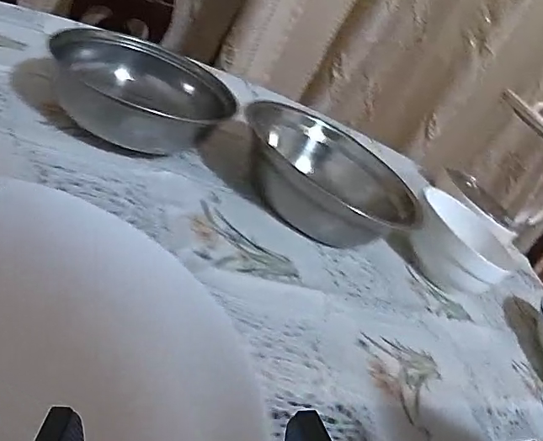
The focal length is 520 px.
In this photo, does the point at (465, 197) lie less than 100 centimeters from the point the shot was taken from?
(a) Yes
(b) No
a

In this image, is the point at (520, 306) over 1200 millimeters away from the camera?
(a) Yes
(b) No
b

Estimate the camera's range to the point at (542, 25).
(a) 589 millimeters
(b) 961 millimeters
b

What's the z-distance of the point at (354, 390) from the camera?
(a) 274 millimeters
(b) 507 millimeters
a

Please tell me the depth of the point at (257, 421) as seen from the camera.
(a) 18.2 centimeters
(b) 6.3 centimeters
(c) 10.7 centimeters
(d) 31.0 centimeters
a

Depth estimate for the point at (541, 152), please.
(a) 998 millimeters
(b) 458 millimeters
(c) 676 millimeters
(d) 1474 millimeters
c

